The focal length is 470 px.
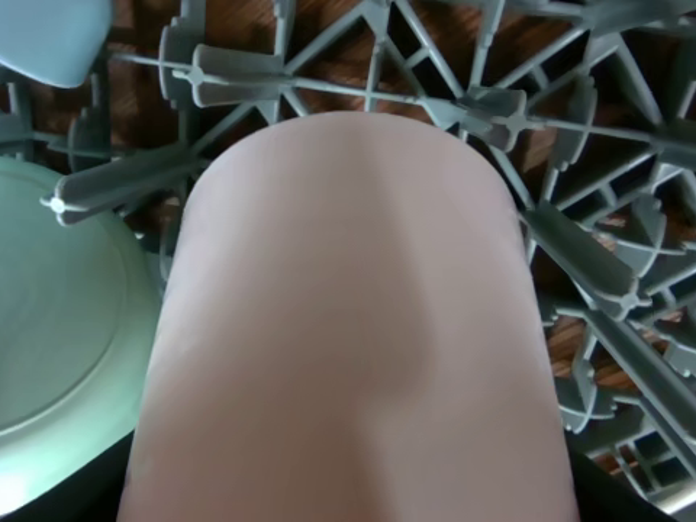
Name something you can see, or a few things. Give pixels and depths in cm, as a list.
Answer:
- cup [348,319]: 6.5 cm

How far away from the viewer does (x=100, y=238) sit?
0.15 meters

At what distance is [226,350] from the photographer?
6.7 centimetres

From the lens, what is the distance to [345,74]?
185 millimetres

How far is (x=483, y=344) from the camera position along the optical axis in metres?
0.07

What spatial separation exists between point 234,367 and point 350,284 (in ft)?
0.07

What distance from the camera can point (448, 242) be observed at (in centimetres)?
7.6

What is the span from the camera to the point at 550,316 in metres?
0.20

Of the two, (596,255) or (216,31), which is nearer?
(596,255)

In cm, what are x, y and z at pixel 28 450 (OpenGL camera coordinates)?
(-8.6, -5.1, -12.4)

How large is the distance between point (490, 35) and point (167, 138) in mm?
138

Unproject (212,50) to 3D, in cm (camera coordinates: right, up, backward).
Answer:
(-3.4, 5.3, -11.6)

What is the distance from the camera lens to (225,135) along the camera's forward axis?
0.636 feet

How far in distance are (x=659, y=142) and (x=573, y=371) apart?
10.4 centimetres

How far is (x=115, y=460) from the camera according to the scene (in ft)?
0.22

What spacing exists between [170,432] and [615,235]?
172 mm

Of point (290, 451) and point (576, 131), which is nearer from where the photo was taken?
point (290, 451)

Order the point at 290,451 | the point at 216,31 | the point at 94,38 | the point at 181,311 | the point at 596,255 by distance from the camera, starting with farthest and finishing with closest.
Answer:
the point at 216,31, the point at 596,255, the point at 94,38, the point at 181,311, the point at 290,451
